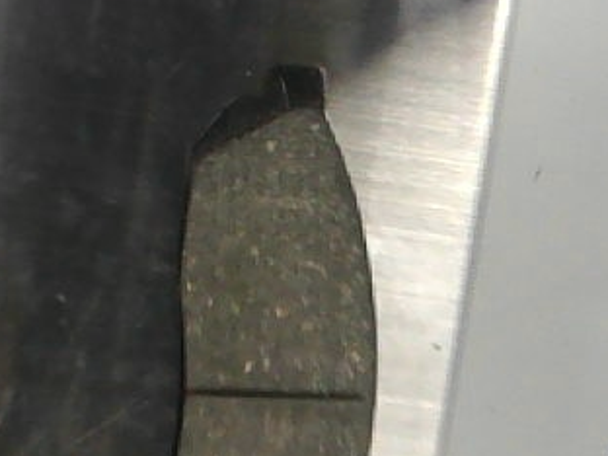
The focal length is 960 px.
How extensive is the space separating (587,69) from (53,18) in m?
0.82

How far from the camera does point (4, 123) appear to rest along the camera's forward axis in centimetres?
18.1

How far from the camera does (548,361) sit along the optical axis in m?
0.92

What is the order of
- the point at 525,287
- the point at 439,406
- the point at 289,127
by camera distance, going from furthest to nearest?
the point at 525,287, the point at 439,406, the point at 289,127

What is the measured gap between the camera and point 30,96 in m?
0.18

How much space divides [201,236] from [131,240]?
23mm

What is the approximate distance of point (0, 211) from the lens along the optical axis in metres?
0.18

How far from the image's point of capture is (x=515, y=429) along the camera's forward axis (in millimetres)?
913

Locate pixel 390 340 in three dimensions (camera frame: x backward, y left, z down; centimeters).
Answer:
(-18.1, -1.7, 2.1)

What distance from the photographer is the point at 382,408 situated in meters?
0.18

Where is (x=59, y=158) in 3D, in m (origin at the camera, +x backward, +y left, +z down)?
(-0.181, 0.046, -0.013)

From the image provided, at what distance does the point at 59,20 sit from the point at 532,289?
792 mm

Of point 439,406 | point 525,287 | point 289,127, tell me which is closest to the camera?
point 289,127

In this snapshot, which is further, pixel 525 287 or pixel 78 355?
pixel 525 287

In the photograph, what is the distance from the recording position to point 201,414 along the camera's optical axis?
0.17 meters

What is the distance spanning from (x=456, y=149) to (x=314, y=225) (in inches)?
1.39

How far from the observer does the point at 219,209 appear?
0.16 metres

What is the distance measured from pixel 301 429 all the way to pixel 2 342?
0.06 m

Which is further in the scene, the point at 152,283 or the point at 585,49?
the point at 585,49

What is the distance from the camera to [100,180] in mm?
181

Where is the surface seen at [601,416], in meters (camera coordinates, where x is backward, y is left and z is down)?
(-0.910, -0.282, 0.179)

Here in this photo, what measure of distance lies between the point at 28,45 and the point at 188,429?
0.254ft

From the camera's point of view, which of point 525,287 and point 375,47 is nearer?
point 375,47
